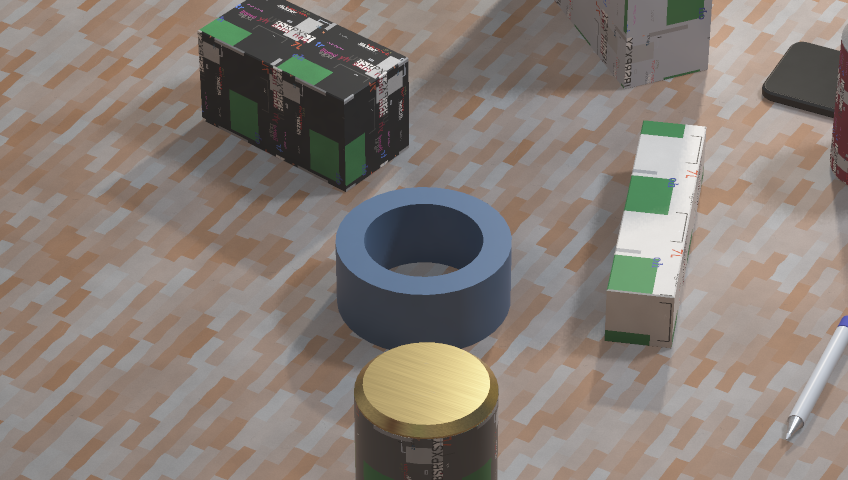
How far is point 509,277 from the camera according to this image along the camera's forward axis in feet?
6.542

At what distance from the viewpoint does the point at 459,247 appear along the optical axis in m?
2.033

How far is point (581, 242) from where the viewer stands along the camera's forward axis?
2.067 m

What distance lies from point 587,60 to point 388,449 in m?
0.862

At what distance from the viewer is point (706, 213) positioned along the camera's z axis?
209.2 cm

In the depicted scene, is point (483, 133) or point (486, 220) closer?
point (486, 220)

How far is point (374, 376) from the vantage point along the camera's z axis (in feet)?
4.688

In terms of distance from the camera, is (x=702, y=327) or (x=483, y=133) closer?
(x=702, y=327)

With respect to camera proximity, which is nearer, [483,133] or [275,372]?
[275,372]

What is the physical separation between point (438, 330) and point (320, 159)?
7.84 inches

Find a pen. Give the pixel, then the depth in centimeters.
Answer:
(818,378), 194.0 centimeters

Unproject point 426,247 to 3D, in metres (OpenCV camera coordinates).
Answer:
(0.002, 0.005, 2.043)

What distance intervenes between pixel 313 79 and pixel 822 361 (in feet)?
1.286

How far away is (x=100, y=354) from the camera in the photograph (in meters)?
1.976

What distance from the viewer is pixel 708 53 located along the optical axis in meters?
2.216

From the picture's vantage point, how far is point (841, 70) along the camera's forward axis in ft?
6.801

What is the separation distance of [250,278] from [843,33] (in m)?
0.423

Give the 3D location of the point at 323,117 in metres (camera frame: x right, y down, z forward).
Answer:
(-0.067, -0.082, 2.087)
